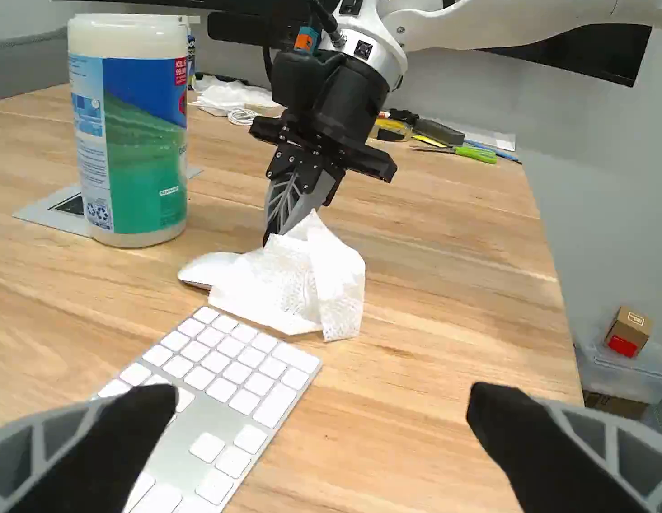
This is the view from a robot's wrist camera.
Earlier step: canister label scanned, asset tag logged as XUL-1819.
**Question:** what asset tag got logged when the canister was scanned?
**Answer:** XUL-1819

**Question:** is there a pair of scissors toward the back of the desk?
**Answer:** Yes, there are scissors with green handles at the back of the desk.

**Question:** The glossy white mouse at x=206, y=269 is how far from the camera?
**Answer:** 401 millimeters.

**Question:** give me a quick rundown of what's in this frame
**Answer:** A robot arm is pressing a white wipe down on a wooden desk beside a mouse and keyboard, with a wipe canister to the left and a second gripper's fingers in the foreground.

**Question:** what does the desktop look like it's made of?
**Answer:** Wood

